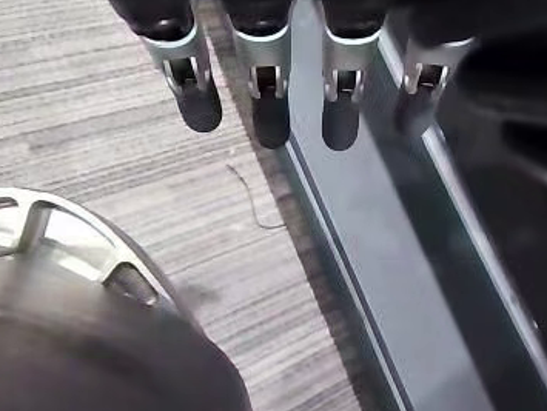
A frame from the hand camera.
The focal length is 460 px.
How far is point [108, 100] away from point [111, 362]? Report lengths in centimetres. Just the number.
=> 52.1
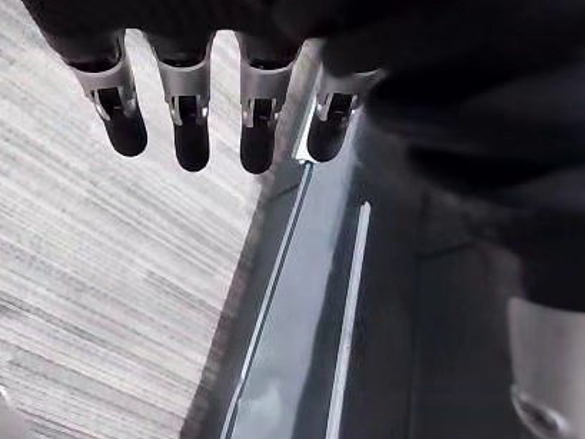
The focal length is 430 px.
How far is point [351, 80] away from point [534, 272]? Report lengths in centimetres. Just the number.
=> 6.5
